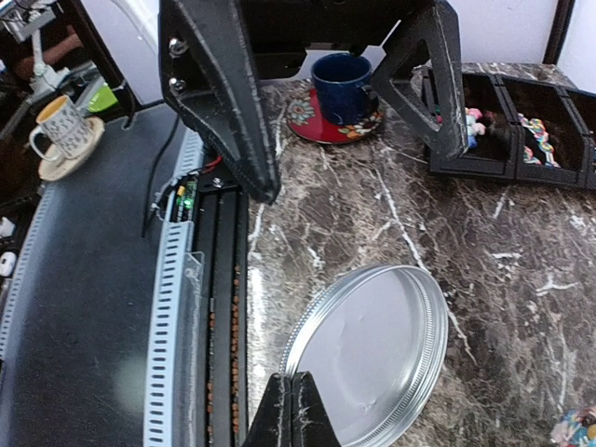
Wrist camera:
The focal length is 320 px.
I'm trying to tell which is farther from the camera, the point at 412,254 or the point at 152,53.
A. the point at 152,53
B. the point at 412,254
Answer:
A.
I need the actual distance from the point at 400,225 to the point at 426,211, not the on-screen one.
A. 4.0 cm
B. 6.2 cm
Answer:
A.
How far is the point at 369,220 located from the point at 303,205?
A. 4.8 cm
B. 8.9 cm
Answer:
B.
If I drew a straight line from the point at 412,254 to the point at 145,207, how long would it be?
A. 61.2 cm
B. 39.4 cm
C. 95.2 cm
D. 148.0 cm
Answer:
B.
